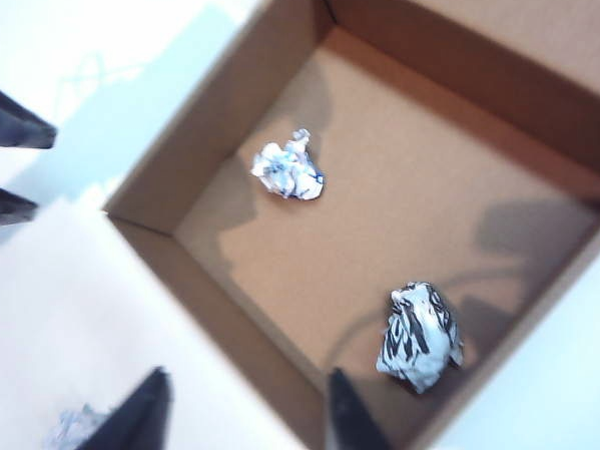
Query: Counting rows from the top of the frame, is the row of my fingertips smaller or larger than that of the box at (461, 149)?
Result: Larger.
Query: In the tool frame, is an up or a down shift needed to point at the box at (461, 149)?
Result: Down.
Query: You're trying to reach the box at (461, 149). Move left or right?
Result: Right.
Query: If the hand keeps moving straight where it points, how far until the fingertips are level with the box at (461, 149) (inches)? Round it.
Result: Around 7 inches.
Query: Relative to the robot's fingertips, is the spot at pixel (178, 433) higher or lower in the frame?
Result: Lower.
